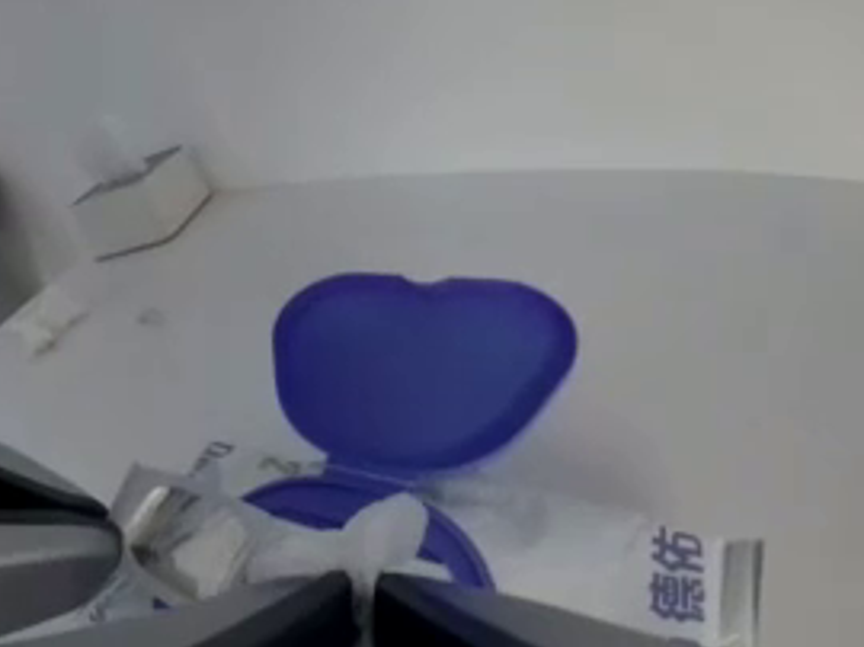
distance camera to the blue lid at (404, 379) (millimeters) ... 165
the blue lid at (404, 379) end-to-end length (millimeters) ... 98
